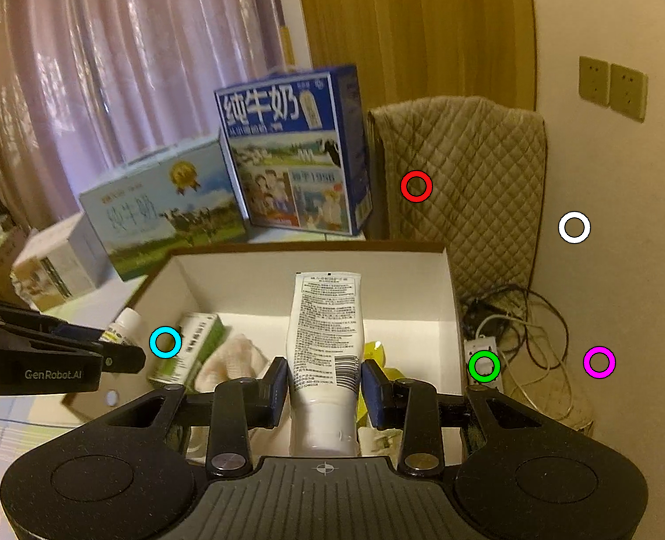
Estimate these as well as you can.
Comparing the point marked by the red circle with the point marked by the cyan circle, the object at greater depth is the point marked by the red circle.
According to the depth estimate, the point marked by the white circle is 23.2 inches from the camera.
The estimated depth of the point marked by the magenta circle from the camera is 21.1 inches.
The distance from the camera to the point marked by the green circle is 23.1 inches.
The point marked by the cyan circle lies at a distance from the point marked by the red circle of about 20.3 inches.
